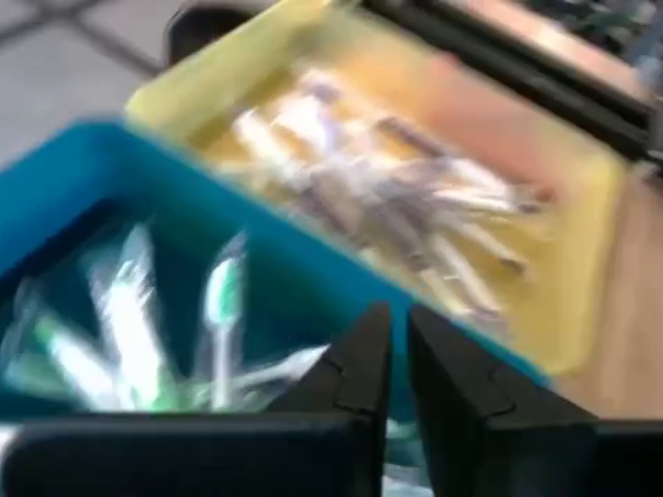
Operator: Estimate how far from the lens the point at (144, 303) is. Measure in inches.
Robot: 8.1 inches
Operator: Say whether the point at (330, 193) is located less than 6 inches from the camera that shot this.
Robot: No
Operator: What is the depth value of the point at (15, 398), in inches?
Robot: 7.8 inches
